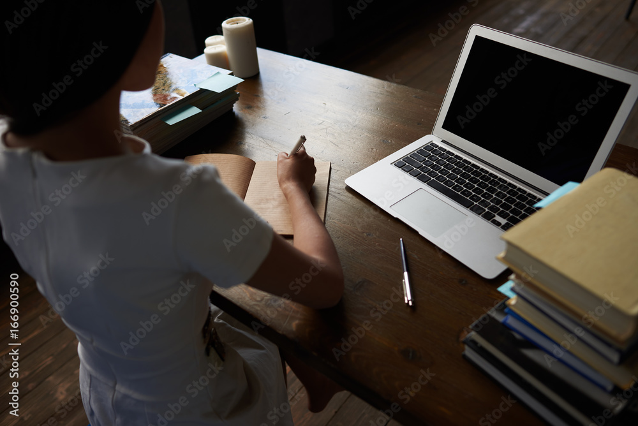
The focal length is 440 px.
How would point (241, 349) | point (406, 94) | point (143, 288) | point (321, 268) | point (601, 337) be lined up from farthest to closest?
point (406, 94), point (241, 349), point (321, 268), point (143, 288), point (601, 337)

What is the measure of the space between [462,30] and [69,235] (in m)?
4.00

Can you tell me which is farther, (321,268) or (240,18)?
(240,18)

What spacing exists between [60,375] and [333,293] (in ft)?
4.26

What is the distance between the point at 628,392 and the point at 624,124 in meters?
0.44

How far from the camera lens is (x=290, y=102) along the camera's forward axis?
1.22m

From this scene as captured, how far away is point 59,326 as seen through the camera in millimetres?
1644

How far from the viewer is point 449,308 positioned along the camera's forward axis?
2.23 feet

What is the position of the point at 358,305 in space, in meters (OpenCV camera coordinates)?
(0.06, 0.15, 0.69)

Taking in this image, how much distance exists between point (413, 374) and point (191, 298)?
0.32 m

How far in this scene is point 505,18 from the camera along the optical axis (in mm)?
3955

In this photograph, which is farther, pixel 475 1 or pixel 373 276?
pixel 475 1

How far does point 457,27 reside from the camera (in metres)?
3.93

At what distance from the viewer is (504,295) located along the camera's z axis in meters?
0.69

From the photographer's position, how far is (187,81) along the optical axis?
1.13 metres

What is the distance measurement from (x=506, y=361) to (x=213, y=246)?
0.40 m

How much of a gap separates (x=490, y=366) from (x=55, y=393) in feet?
4.75

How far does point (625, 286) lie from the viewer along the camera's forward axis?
0.42 meters

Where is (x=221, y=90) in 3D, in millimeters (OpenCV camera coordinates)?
(-245, -307, 1094)

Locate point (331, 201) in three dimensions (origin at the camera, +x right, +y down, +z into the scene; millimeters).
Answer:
(25, -23, 896)

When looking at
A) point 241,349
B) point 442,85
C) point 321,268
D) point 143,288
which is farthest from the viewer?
point 442,85

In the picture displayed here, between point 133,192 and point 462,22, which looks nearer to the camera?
point 133,192

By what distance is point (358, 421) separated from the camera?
52.5 inches
